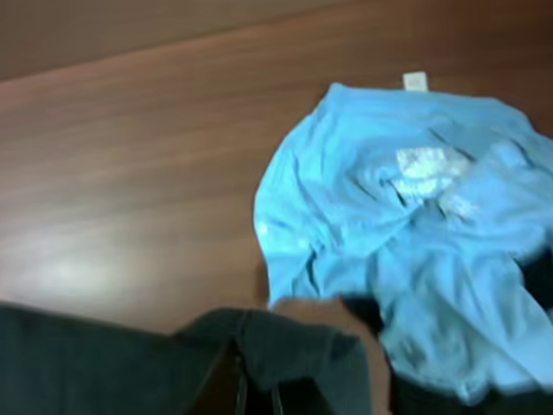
Looking through the camera, the spot at pixel x=520, y=22 is about 48 centimeters away.
Going straight from the spot at pixel x=97, y=220 to the spot at pixel x=272, y=106 covers 27 centimeters.
Seen from the camera, of the spot at pixel x=97, y=220 and the spot at pixel x=513, y=205 the further one is the spot at pixel x=97, y=220.
Of the spot at pixel x=409, y=254 and the spot at pixel x=272, y=106, the one sitting further away is the spot at pixel x=272, y=106.
Going straight from the spot at pixel x=455, y=100 to the spot at pixel x=513, y=205 covers 17 centimeters.
Straight-line distance, the spot at pixel x=546, y=102 to the spot at pixel x=409, y=254: 27 centimeters.
